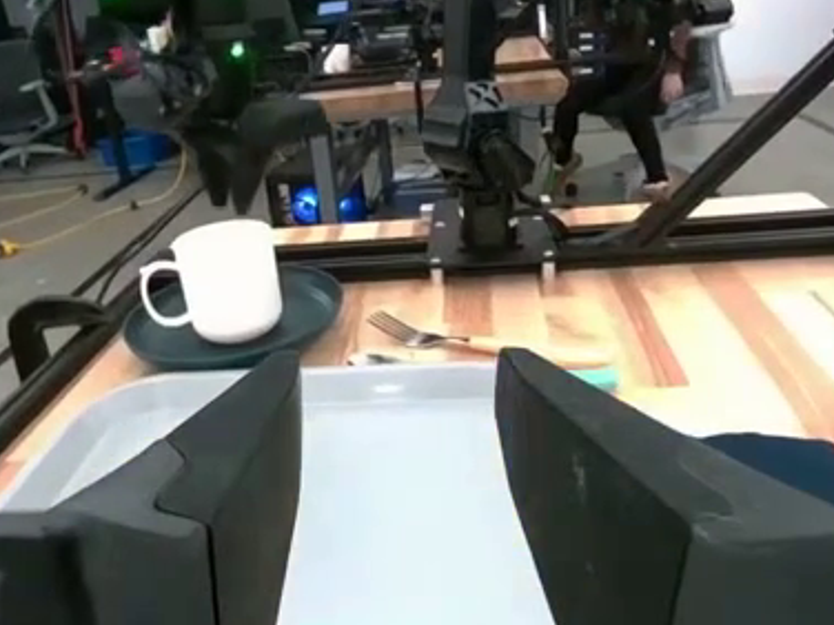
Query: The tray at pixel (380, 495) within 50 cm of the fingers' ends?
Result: Yes.
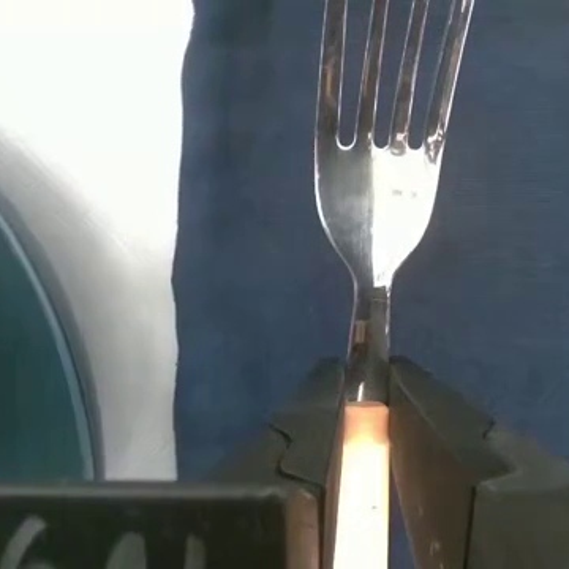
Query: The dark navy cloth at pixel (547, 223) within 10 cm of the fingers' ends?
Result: Yes.
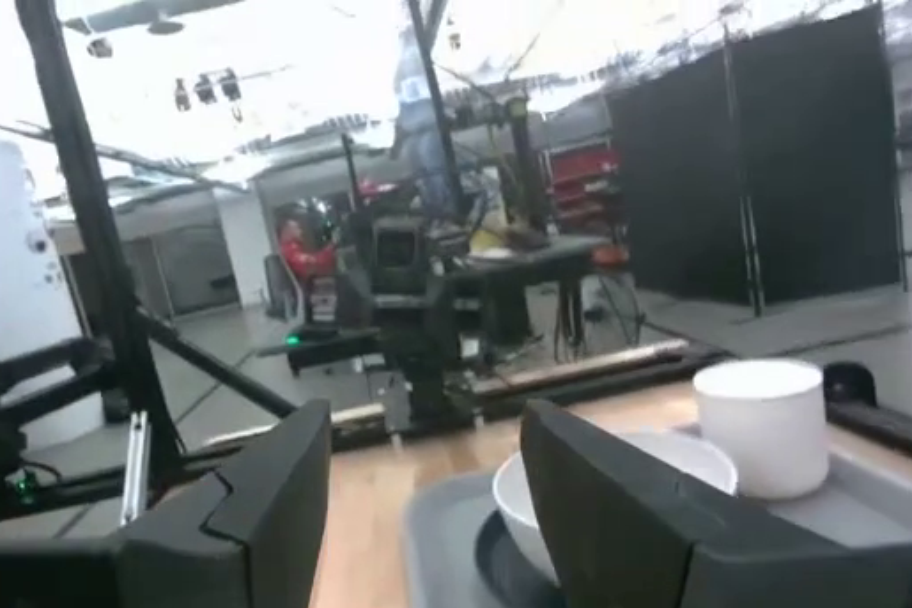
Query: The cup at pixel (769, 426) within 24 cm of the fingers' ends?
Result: No.
